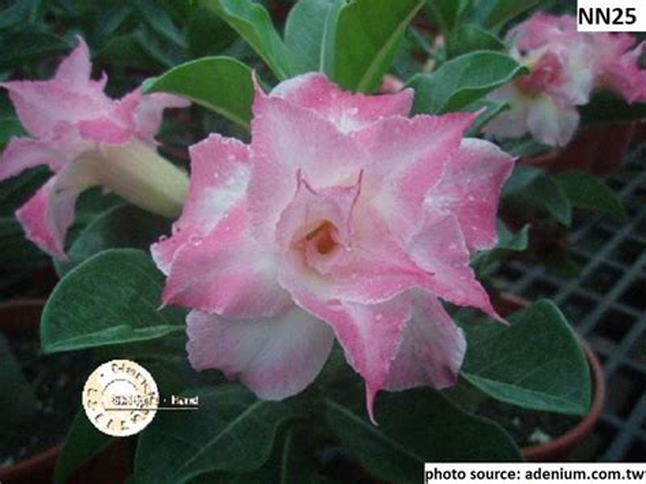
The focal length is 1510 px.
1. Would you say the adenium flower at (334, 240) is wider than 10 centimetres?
no
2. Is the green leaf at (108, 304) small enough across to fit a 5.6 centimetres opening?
yes
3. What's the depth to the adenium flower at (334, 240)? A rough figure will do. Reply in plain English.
That's 31 centimetres.
